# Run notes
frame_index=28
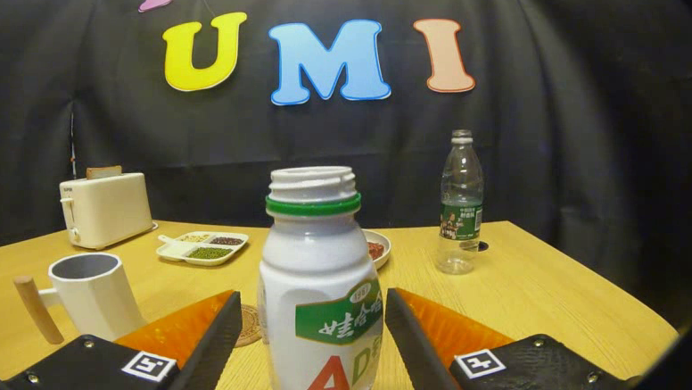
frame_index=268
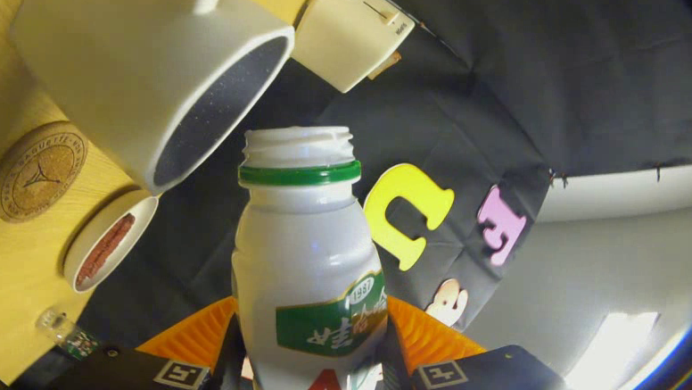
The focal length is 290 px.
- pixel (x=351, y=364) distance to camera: 88 mm.
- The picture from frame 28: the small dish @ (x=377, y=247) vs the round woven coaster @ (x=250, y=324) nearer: The round woven coaster.
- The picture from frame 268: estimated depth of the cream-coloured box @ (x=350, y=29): 359 mm.
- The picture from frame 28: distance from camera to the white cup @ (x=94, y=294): 155 mm.
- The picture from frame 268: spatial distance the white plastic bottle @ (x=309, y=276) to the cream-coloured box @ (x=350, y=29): 408 mm.
